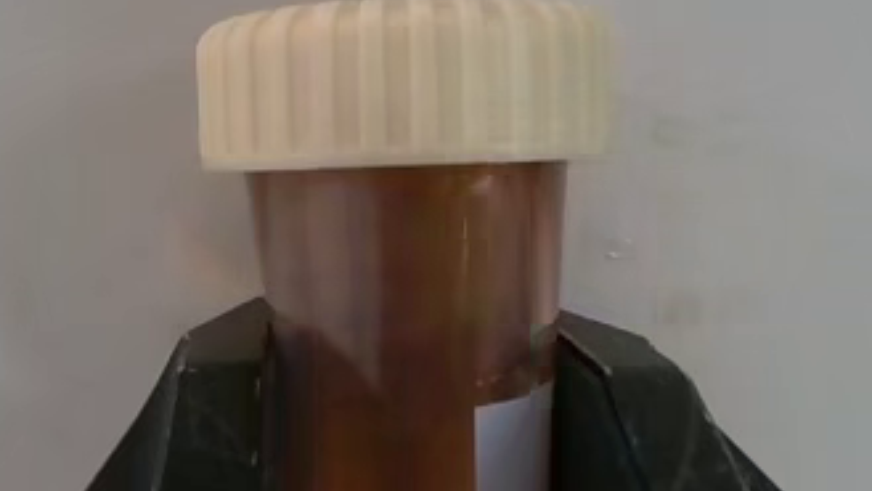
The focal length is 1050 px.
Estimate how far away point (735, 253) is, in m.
0.108
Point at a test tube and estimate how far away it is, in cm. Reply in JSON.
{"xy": [404, 134], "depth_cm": 7.3}
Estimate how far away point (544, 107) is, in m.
0.075
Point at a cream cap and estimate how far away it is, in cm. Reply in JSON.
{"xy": [457, 75], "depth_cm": 7.2}
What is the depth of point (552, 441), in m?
0.085
